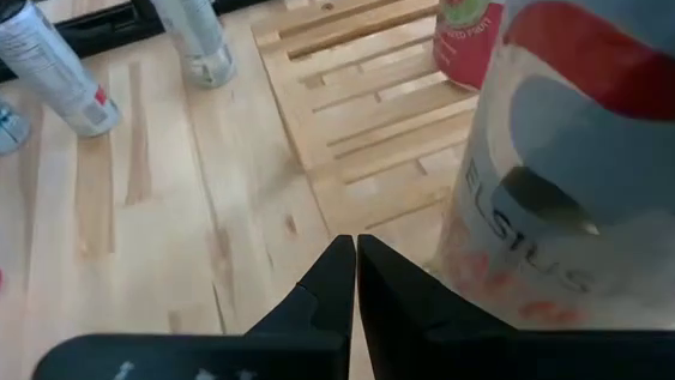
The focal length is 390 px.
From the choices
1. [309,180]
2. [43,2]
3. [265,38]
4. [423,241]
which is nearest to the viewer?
[423,241]

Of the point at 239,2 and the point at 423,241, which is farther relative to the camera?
the point at 239,2

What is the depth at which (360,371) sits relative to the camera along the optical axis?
30.3 cm

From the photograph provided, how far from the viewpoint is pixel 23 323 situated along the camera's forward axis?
13.53 inches

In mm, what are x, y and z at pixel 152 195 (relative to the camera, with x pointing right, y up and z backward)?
(-195, -6, -405)

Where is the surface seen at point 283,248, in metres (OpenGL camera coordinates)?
(-0.050, -0.054, -0.361)

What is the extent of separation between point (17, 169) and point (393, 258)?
52.7cm

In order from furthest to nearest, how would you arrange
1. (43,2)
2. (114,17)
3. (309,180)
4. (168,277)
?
(43,2), (114,17), (168,277), (309,180)

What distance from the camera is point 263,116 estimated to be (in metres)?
0.450

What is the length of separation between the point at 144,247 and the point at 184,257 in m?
0.045

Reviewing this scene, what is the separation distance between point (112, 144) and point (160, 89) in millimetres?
95

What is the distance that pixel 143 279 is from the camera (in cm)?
35.7

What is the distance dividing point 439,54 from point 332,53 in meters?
0.069

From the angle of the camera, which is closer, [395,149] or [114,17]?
[395,149]

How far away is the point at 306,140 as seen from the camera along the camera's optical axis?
0.212 m

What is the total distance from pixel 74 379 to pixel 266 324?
0.028 m

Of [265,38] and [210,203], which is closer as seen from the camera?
[265,38]

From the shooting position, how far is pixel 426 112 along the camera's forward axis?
215 millimetres

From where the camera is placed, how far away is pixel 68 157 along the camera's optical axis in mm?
444

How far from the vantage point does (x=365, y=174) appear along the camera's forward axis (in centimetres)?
19.8

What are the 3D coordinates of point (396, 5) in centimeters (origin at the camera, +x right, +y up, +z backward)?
(4.0, 12.6, -26.6)

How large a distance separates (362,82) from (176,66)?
0.377 meters

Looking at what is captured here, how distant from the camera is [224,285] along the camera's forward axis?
0.347 m
